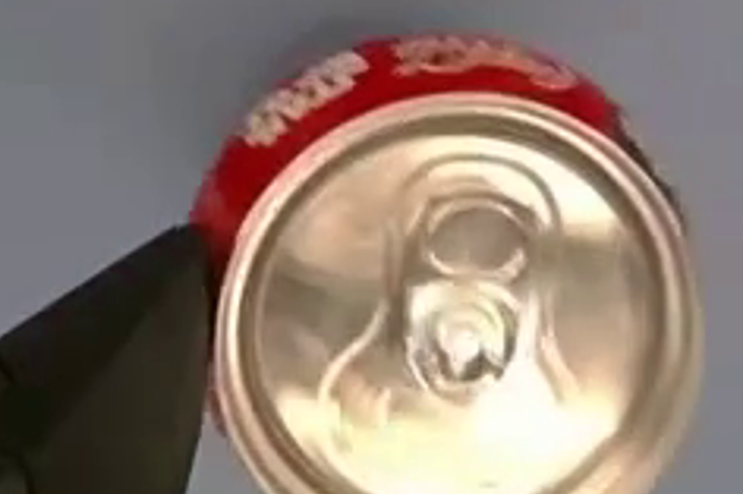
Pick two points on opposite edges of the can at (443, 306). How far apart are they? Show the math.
Physical span ~ 4.8 cm
Opposite edges: (214, 330), (693, 282)
Span in the image = sqrt((693 - 214)**2 + (330 - 282)**2) = 481 px
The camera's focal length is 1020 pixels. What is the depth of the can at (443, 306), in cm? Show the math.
Depth = focal length * physical span / span in the image = 1020 * 4.8 / 481 = 10.2 cm
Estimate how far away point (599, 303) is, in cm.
10.3
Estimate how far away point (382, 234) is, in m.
0.101
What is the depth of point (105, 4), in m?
0.212
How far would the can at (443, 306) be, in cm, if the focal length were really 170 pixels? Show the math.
Depth = focal length * physical span / span in the image = 170 * 4.8 / 481 = 1.7 cm
